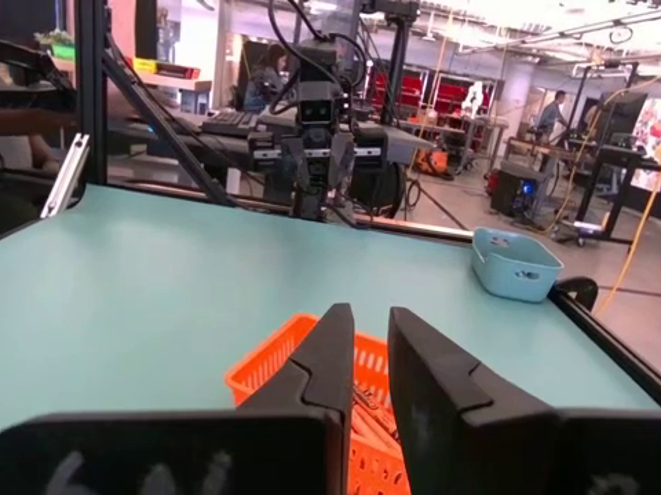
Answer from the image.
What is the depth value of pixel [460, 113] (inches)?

161 inches.

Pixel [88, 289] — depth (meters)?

0.43 meters.

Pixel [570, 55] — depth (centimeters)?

392 centimeters.

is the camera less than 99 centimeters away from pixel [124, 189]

Yes.

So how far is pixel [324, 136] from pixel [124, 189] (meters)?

0.41 meters.

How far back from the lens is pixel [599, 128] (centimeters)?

369 centimeters.

